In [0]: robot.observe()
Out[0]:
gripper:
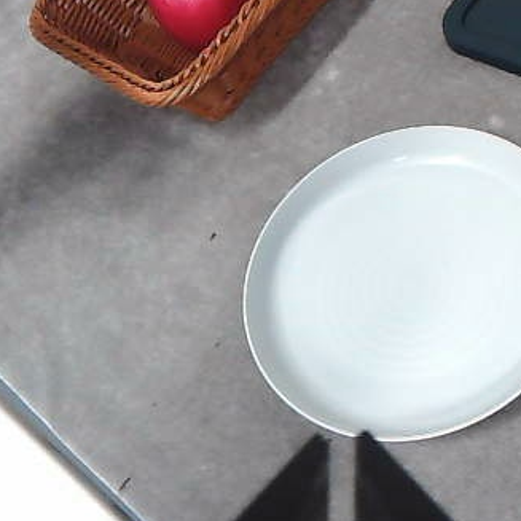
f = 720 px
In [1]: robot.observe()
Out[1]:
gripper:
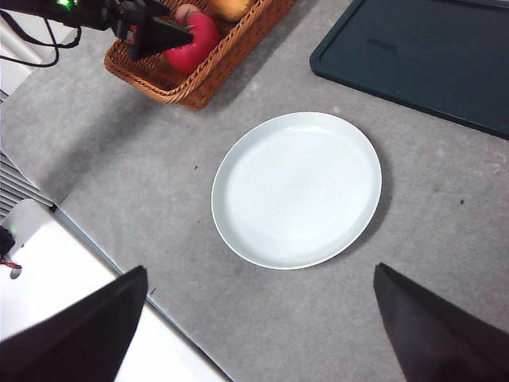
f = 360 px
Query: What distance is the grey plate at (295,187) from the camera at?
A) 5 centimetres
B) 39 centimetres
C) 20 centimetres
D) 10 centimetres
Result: B
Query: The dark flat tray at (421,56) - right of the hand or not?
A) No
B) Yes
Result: B
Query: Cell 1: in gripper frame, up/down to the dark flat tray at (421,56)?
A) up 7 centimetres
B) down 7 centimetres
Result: A
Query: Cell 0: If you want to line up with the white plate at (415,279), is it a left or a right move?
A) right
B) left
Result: A
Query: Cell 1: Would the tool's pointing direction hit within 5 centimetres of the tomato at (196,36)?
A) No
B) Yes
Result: A
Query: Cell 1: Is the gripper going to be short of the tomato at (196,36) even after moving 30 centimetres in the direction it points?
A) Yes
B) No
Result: A
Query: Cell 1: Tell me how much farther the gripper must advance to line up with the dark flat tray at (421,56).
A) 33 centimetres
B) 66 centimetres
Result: A
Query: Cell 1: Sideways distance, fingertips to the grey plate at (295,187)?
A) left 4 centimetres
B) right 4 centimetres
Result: B
